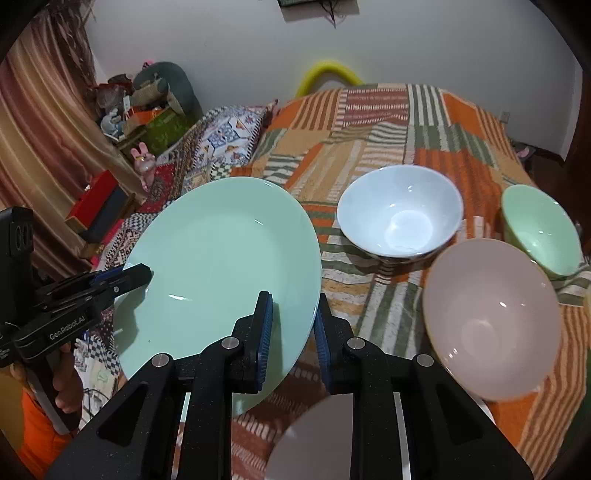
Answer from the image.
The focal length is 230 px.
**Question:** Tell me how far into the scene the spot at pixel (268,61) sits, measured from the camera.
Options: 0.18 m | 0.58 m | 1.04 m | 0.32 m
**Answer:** 1.04 m

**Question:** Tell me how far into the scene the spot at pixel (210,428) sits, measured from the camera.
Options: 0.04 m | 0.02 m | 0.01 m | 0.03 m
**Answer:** 0.04 m

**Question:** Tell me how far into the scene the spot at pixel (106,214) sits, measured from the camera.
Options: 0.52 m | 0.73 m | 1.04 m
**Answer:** 0.73 m

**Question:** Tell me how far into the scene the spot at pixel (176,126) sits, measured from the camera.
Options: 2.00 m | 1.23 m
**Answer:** 1.23 m

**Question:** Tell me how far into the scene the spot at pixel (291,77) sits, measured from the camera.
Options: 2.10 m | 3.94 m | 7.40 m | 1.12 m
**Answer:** 1.12 m

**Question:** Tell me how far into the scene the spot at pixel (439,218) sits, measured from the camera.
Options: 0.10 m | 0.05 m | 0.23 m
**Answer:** 0.23 m

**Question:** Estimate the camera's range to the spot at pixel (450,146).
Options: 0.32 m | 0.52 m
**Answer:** 0.32 m

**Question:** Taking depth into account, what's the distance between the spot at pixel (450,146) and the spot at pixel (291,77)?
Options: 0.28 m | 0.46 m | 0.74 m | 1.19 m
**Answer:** 1.19 m

